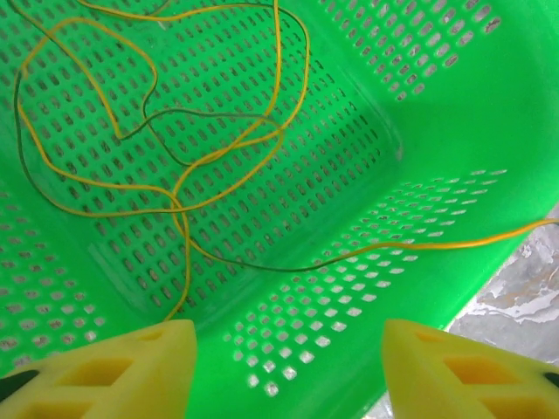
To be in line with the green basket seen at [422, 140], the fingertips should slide 7.9 cm to the right.
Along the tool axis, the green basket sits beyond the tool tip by 13.3 cm.
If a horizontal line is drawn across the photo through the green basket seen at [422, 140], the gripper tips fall below it.
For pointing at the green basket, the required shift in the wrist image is up.
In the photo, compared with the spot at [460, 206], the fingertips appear lower.
